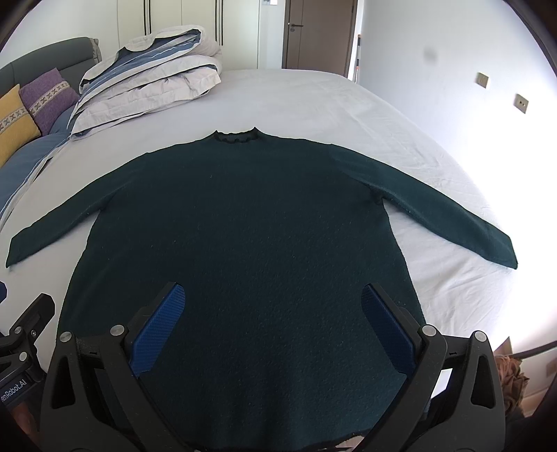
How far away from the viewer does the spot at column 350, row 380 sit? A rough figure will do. 17 cm
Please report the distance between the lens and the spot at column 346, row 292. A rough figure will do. 24 cm
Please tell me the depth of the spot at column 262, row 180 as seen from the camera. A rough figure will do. 36 cm
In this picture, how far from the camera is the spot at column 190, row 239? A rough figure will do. 27 cm
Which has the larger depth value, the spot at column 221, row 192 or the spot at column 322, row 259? the spot at column 221, row 192
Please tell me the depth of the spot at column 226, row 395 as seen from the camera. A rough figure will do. 16 cm
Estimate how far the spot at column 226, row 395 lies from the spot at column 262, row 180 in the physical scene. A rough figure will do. 31 cm
